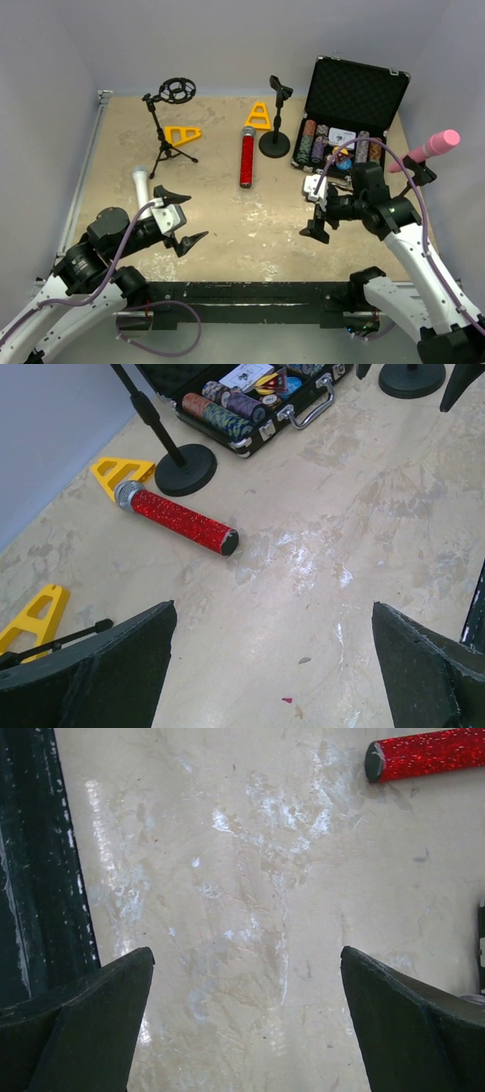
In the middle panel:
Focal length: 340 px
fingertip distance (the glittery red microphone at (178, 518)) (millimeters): 369
